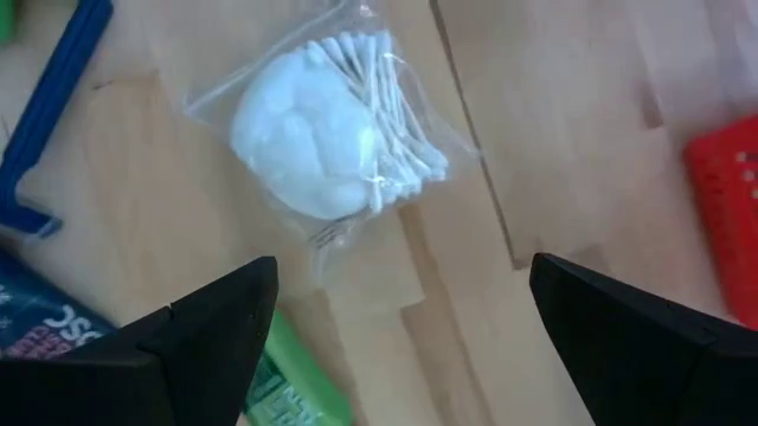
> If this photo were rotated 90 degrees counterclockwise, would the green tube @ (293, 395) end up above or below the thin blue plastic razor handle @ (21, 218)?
above
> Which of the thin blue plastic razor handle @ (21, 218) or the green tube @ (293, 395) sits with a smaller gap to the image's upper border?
the thin blue plastic razor handle
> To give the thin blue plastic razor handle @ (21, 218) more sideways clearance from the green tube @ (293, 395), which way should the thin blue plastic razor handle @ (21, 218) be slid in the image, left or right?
left
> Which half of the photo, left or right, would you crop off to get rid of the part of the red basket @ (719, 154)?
right
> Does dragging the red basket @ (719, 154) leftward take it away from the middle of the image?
no
